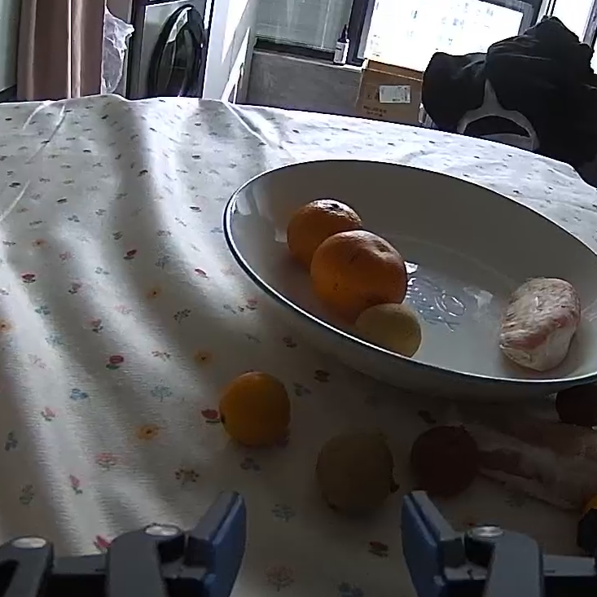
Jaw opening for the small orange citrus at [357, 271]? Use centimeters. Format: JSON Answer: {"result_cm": 4.1}
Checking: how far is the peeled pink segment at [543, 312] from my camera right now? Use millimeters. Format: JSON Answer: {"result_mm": 278}
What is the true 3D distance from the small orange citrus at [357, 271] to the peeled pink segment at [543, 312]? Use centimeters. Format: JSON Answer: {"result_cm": 9.4}
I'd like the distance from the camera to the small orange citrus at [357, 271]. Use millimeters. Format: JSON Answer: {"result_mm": 257}
